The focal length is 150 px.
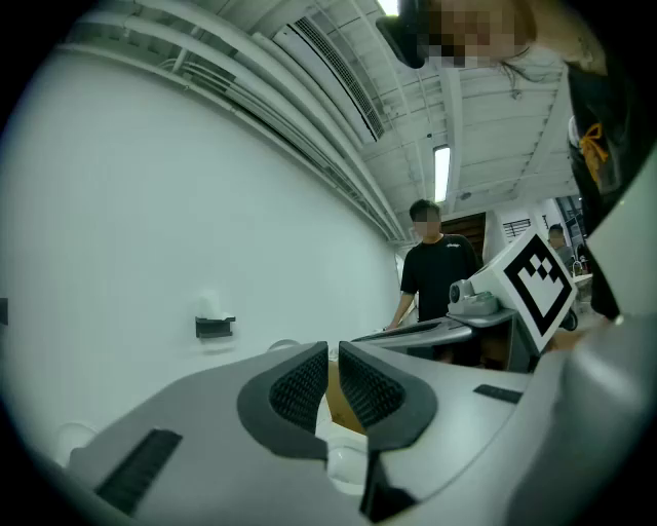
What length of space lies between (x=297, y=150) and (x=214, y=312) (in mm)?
1622

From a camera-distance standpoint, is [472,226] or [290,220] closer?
[290,220]

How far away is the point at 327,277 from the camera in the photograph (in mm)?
1531

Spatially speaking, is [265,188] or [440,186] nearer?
[265,188]

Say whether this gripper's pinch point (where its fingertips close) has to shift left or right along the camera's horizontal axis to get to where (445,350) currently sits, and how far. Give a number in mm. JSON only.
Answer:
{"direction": "right", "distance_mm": 77}

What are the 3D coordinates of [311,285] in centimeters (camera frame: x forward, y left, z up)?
(130.6, 16.1, -18.5)

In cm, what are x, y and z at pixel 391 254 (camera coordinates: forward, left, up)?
(431.3, -177.1, 26.6)

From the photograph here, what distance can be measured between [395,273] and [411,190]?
2.459 metres

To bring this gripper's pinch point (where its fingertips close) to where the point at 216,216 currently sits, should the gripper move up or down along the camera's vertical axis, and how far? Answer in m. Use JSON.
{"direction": "up", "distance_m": 0.320}

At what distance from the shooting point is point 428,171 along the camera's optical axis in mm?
2056

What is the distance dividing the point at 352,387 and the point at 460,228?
461.1 cm

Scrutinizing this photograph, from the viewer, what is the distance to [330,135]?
125.7 centimetres

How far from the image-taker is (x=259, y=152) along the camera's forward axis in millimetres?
1051

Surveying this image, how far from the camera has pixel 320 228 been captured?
1.592 m

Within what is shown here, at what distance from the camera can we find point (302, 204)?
140.7 cm

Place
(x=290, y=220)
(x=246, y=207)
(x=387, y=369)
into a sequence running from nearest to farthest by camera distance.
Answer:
(x=387, y=369) → (x=246, y=207) → (x=290, y=220)

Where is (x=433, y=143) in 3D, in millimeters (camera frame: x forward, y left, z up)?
(1546, -1390, 1621)

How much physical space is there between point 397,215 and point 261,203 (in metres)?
3.103

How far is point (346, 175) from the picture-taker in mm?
1802

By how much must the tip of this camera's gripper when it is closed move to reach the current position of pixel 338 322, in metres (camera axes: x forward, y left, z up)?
(1.419, -0.071, -0.549)

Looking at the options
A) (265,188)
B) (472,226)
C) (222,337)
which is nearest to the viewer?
(222,337)

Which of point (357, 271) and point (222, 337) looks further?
point (357, 271)

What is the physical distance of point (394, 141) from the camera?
1.590 m

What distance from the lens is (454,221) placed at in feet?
10.690

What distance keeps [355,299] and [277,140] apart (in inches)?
75.66

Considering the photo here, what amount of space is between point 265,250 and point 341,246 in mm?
1065

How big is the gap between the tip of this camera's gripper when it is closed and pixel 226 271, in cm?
85.8
